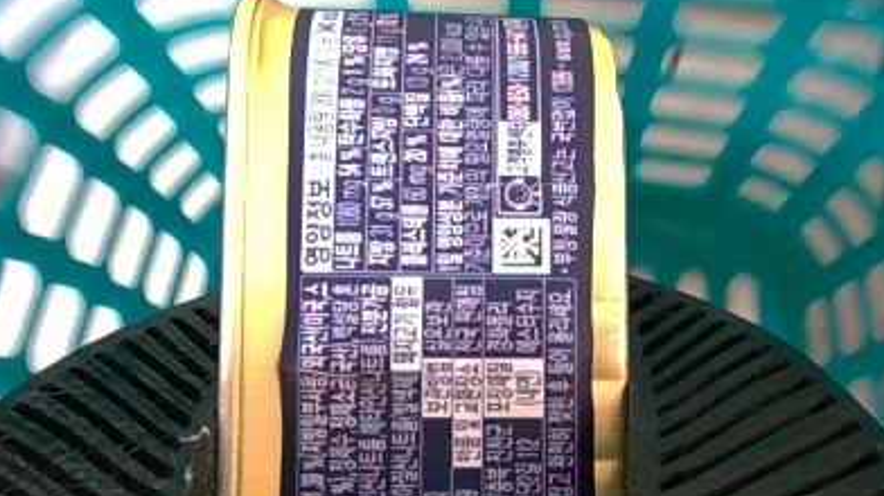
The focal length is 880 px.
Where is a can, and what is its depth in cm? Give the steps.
Location: (425, 348)
Opposite edges: (219, 355), (625, 361)
Apparent size = sqrt((625 - 219)^2 + (361 - 355)^2) = 406 px
Actual size ≈ 4.8 cm
Depth = focal length * actual size / apparent size = 880 * 4.8 / 406 = 10.4 cm
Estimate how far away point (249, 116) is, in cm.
10.7
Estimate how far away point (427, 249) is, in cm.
10.6
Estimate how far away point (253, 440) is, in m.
0.102
